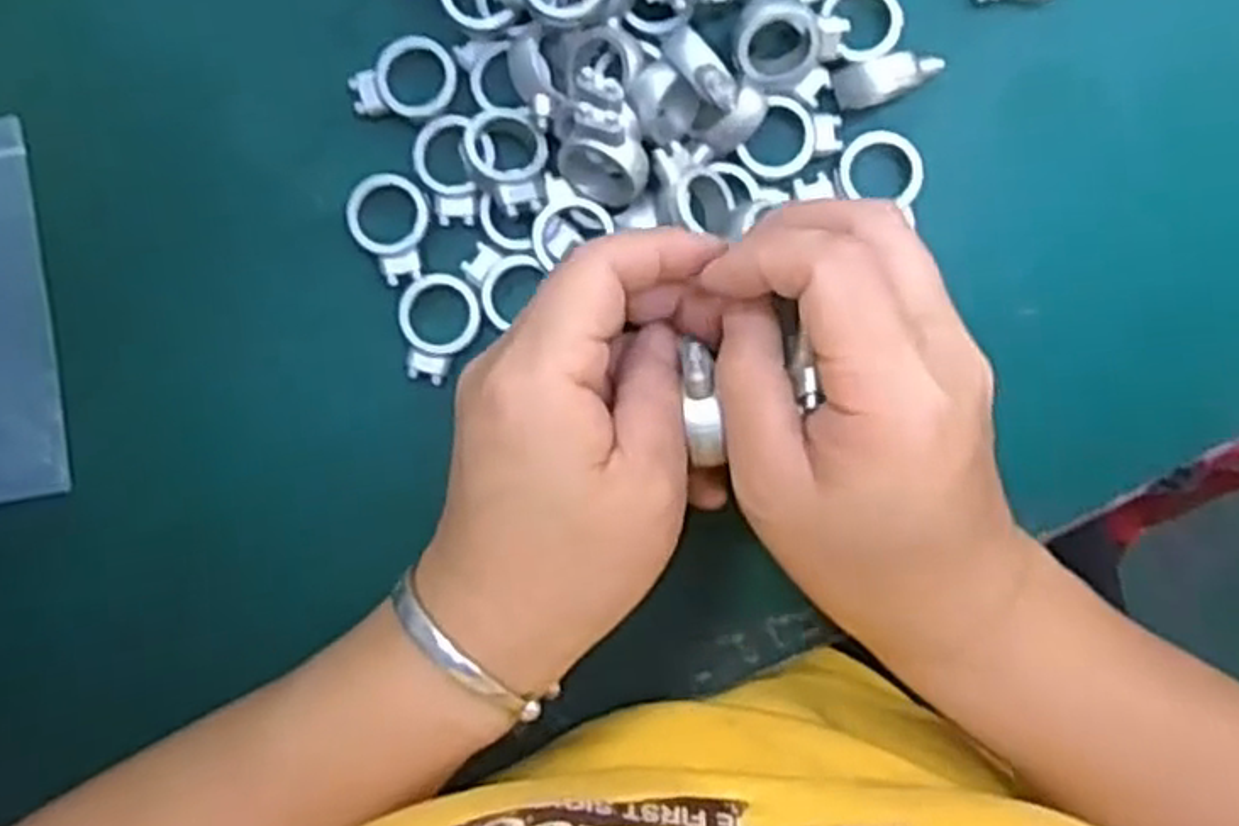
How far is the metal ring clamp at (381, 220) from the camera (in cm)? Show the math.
Endpoints: (389, 172), (389, 286)
Real size ≈ 3.6 cm
Size in the image = 286 - 172 = 114 px
Focal length ≈ 1070 px
Depth = focal length × real size / size in the image = 1070 × 3.6 / 114 = 33.8 cm
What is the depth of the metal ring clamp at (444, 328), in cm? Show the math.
Endpoints: (438, 272), (438, 384)
Real size ≈ 3.6 cm
Size in the image = 384 - 272 = 112 px
Depth = focal length × real size / size in the image = 1070 × 3.6 / 112 = 34.4 cm
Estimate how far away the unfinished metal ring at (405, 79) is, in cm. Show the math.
Endpoints: (352, 79), (460, 79)
Real size ≈ 3.4 cm
Size in the image = 460 - 352 = 108 px
Depth = focal length × real size / size in the image = 1070 × 3.4 / 108 = 33.7 cm
